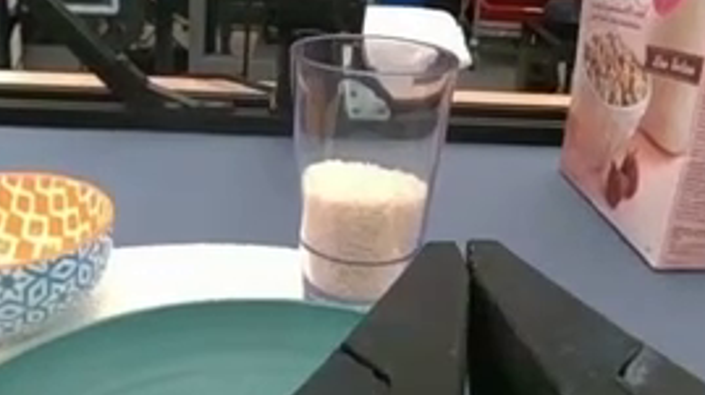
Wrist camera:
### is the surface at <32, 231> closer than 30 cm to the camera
no

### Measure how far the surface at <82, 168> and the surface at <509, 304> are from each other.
612 mm

